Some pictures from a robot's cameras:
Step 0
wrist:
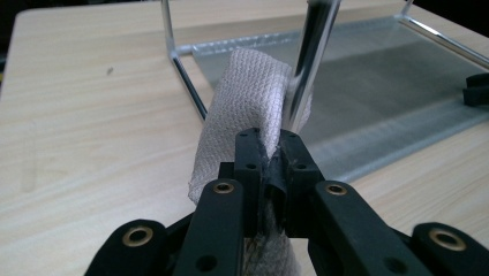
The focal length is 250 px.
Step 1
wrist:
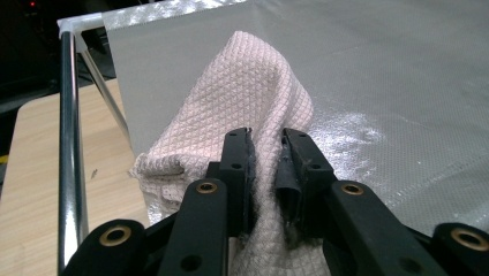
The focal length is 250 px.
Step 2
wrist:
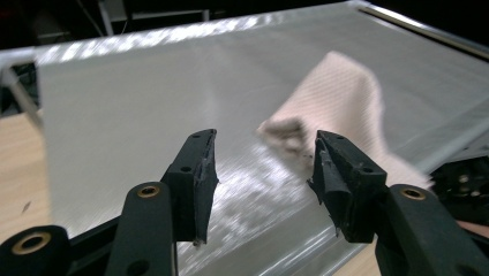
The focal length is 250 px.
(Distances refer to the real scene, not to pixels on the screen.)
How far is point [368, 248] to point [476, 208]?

About 0.119 m, straight-line.

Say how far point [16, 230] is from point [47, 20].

Somewhere around 2.137 m.

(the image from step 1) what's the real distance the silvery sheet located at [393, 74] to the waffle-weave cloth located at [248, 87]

Approximately 0.162 m.

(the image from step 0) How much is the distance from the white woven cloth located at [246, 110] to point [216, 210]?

Around 0.070 m.

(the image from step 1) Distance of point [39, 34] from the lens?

1.283 m or so.

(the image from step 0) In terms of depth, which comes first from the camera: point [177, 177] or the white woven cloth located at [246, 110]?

The white woven cloth located at [246, 110] is closer to the camera.

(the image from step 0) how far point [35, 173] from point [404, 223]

Straight line: 0.316 m.

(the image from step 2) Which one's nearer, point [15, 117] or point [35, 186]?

Point [35, 186], by the look of it.

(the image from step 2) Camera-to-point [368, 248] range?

I'd estimate 0.310 m.

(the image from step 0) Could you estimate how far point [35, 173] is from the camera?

Point [35, 173] sits about 0.209 m away.

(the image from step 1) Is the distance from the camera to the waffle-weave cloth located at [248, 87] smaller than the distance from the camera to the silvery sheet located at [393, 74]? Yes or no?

yes

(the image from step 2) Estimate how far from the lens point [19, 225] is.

Its depth is about 0.299 m.

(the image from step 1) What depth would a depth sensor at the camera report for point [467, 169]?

I'd estimate 0.156 m.

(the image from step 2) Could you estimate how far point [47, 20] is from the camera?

That's 1.807 m.

